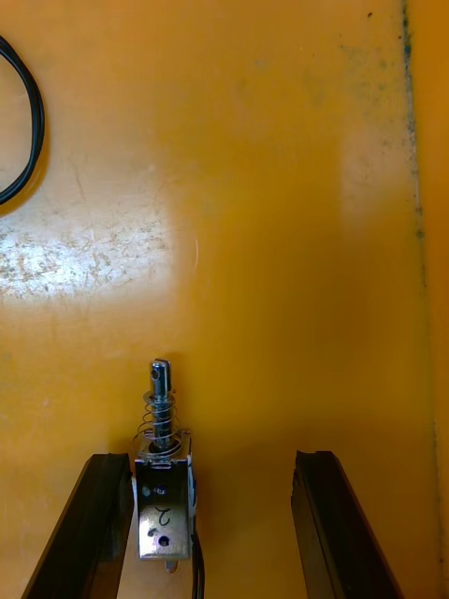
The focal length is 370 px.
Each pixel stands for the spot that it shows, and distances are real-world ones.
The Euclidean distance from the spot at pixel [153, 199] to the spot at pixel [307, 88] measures 0.051 m.
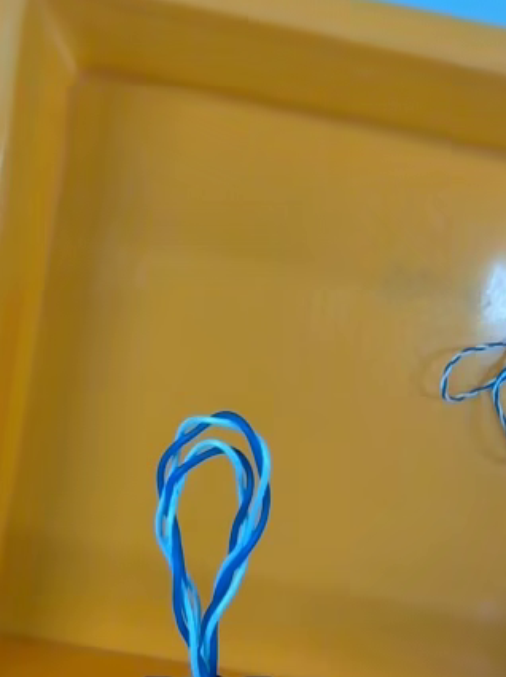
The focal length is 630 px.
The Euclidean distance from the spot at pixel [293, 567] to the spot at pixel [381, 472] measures 0.063 m.
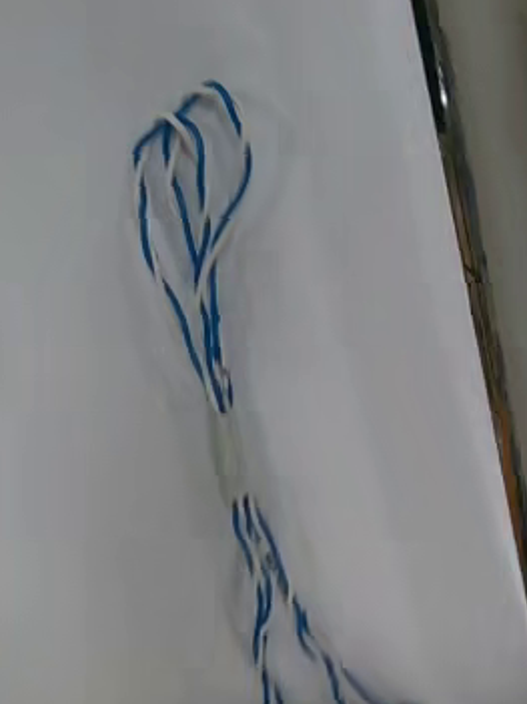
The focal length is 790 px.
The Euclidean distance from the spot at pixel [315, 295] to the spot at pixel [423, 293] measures 0.021 m.
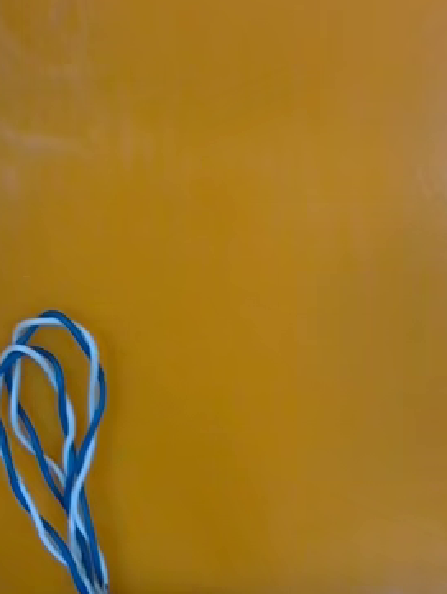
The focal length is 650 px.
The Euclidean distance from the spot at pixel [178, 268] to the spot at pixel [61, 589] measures 0.064 m.
